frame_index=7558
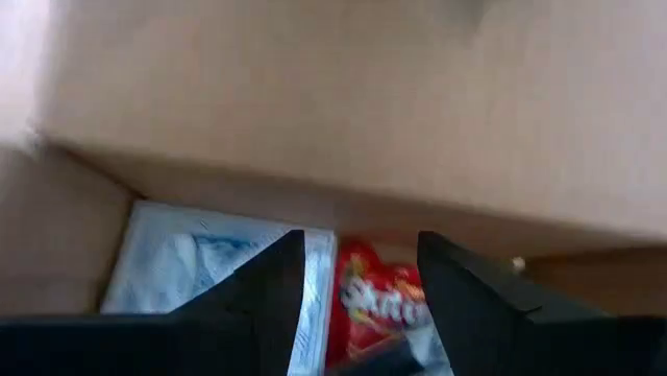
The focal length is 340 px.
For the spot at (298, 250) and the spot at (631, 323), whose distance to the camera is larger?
spot at (298, 250)

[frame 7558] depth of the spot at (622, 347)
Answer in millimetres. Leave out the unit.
41

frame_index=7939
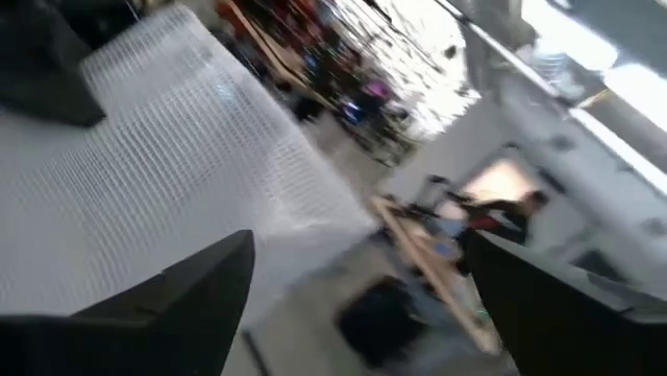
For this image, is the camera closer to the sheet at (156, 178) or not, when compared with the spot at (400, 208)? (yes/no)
yes

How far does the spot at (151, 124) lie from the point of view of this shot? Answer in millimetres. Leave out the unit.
171

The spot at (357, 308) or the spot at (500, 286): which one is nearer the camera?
spot at (500, 286)

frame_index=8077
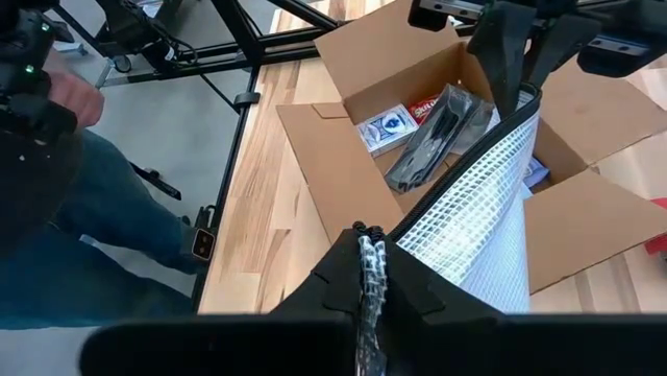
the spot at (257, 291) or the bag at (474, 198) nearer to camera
bag at (474, 198)

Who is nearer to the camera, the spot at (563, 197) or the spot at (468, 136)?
spot at (563, 197)

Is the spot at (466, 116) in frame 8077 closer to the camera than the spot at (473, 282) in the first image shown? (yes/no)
no

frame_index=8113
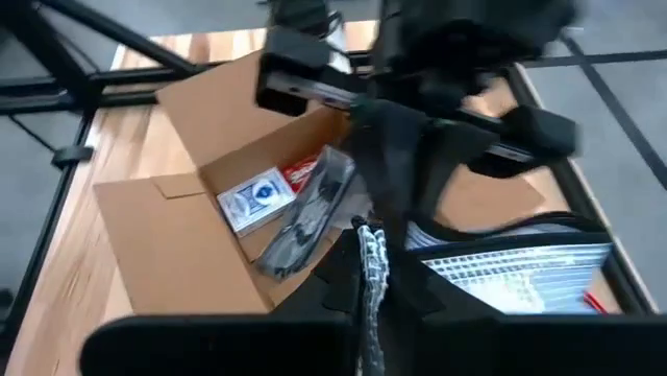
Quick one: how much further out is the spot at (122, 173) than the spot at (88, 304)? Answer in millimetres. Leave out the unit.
102

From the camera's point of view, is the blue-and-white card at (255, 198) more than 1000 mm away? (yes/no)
no

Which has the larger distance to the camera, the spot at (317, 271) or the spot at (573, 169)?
spot at (573, 169)

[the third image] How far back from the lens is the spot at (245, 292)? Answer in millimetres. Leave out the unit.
521

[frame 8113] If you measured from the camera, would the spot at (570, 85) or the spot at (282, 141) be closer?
spot at (282, 141)

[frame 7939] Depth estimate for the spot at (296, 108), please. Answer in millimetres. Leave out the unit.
3449

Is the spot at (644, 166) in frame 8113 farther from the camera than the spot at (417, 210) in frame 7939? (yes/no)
no

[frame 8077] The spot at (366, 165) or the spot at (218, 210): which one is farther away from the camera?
spot at (218, 210)

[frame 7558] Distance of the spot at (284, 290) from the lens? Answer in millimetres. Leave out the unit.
76

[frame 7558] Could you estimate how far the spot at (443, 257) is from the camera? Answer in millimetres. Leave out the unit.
87

